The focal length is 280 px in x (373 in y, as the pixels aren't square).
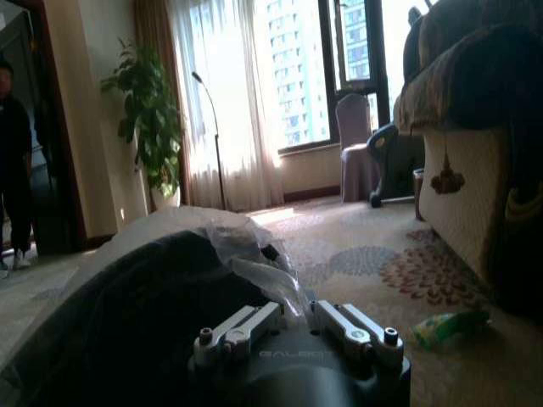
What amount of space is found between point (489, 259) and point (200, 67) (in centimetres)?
360.6

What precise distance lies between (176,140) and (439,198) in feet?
9.123

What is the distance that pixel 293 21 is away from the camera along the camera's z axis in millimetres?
3491

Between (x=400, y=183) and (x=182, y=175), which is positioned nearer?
(x=400, y=183)

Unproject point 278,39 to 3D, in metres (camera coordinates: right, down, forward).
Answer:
(0.065, -1.638, 3.547)

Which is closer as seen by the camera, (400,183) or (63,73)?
(400,183)

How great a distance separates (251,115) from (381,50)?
5.477ft

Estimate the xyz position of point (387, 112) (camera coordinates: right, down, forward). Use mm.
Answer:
(1372, -876, 3324)

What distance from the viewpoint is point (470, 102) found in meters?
0.802

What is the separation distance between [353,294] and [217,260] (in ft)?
3.326

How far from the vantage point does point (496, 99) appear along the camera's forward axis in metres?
0.792

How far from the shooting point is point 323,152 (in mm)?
3457

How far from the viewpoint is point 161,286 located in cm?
22.2

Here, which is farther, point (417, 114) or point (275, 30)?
point (275, 30)

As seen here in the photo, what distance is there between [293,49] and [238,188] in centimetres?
152.3

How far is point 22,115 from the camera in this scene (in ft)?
10.013

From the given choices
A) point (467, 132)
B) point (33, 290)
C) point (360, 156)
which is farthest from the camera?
point (360, 156)

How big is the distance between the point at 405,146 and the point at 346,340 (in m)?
2.614

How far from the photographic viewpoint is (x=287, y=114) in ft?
11.977

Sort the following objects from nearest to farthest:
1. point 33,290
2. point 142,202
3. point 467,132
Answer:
point 467,132
point 33,290
point 142,202

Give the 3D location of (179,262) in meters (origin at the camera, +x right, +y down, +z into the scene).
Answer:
(-0.077, 0.033, 0.226)

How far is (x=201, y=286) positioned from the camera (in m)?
0.229

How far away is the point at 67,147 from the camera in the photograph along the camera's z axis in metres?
3.020
